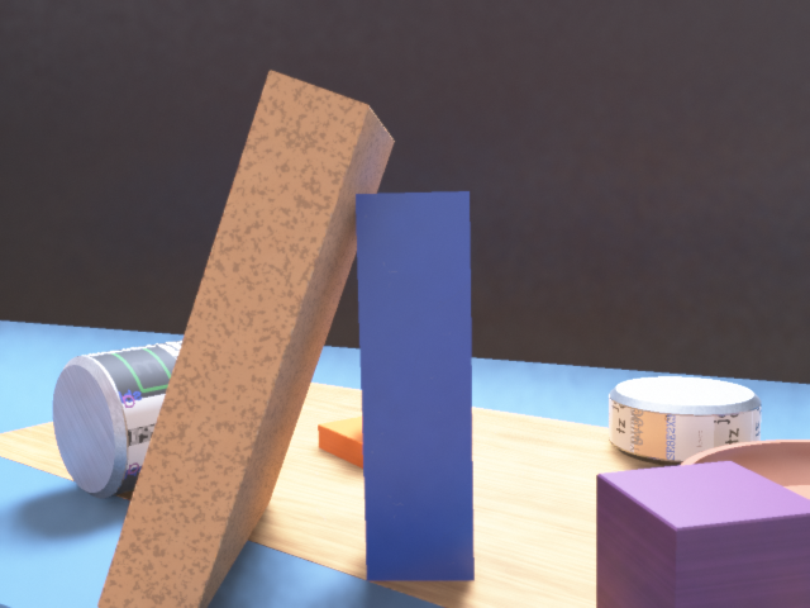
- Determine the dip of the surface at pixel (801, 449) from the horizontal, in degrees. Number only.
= 58
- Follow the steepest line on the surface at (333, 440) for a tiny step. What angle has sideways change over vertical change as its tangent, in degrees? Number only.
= 1
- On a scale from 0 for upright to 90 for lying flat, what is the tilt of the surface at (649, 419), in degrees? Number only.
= 0
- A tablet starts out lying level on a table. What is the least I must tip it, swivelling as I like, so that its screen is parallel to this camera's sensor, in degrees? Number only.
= 83
